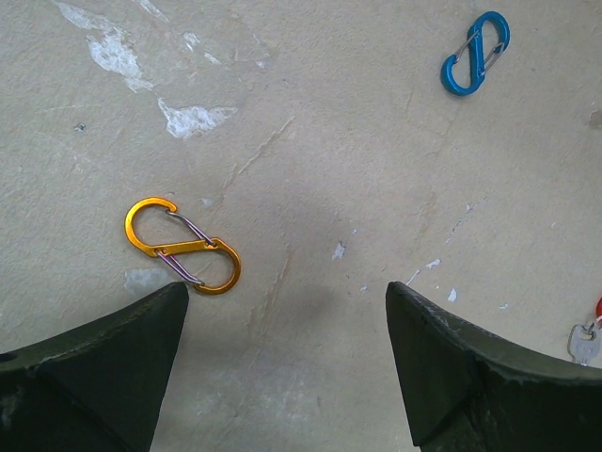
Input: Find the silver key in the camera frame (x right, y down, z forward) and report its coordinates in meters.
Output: (0.175, 0.070, 0.227)
